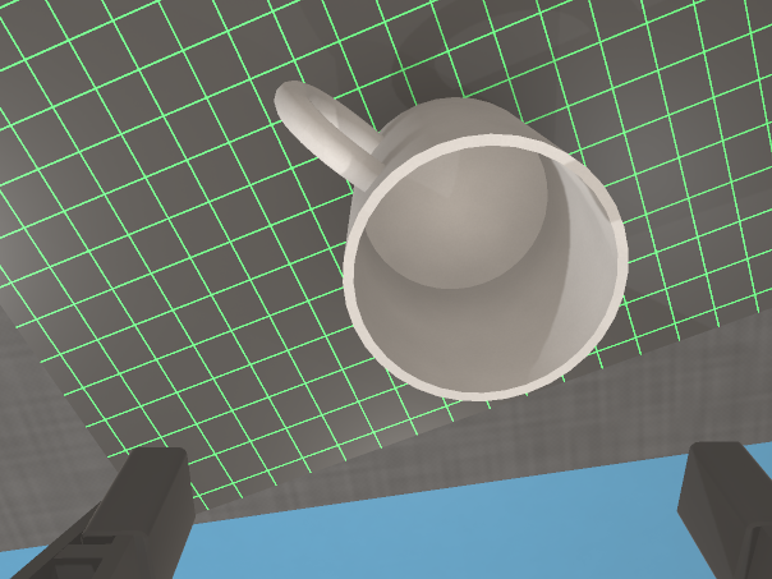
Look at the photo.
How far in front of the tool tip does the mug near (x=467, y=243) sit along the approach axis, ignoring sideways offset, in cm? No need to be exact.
15 cm
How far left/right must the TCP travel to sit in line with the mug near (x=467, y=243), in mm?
Right: 22 mm
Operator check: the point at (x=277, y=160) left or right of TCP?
Left
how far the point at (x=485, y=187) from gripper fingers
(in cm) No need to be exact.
15 cm
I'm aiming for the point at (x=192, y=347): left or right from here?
Left
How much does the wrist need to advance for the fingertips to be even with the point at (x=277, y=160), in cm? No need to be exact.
15 cm
